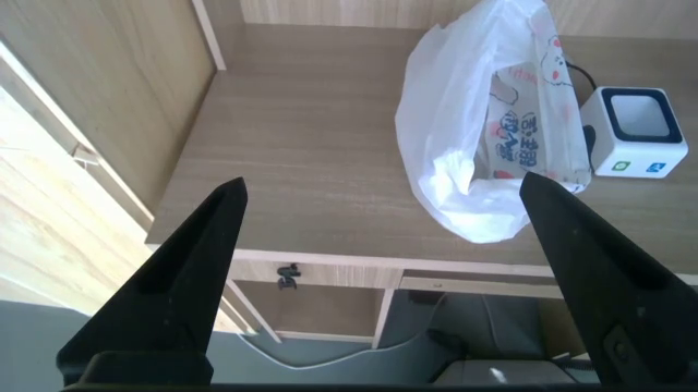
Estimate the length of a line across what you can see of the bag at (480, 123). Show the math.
True size ~ 23.5 cm
Edge pixels: (399, 146), (575, 97)
Apparent size = sqrt((575 - 399)**2 + (146 - 97)**2) = 183 px
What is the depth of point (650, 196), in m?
0.482
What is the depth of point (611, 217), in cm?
46.2
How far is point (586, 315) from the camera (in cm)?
9.4
